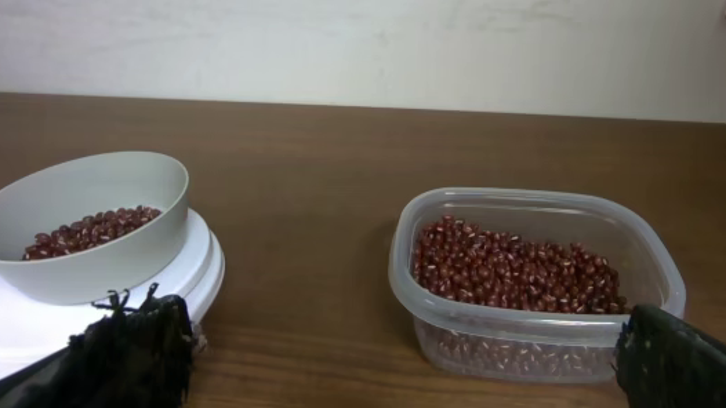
<question>the bowl near 91,185 less than 700 mm from the end effector fingertips
Yes or no?</question>
<answer>Yes.</answer>
